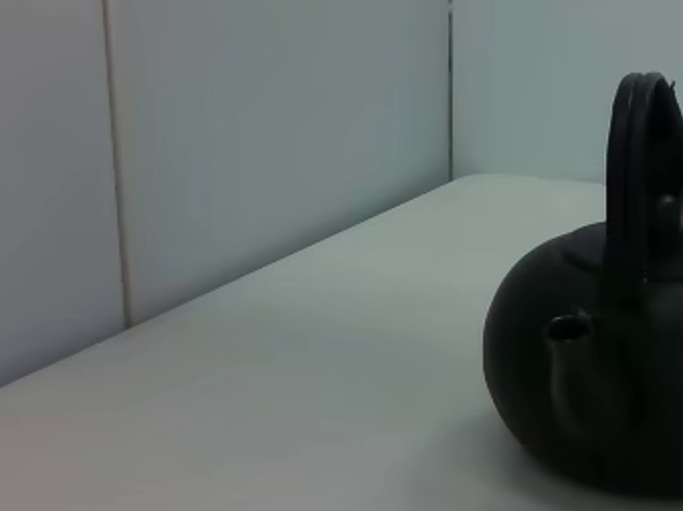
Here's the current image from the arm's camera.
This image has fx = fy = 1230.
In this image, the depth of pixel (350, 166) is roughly 85.7 centimeters.
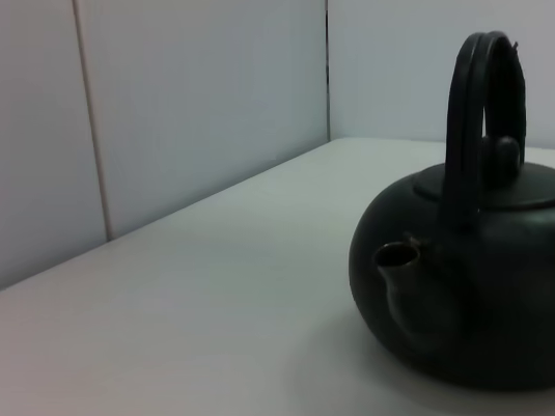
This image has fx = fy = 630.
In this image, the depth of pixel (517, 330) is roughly 25.5 centimeters.
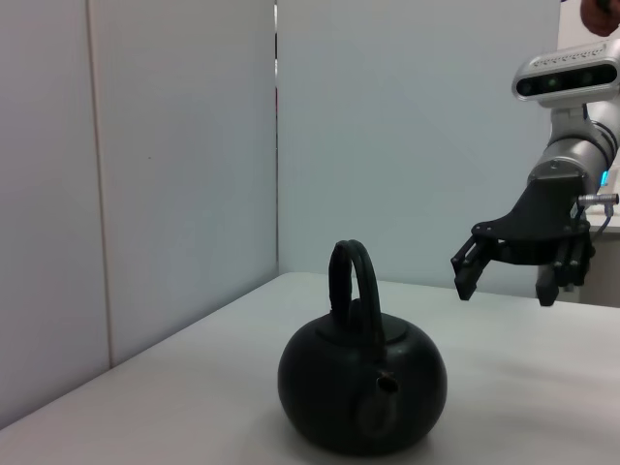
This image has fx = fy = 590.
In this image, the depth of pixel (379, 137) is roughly 85.5 centimeters.
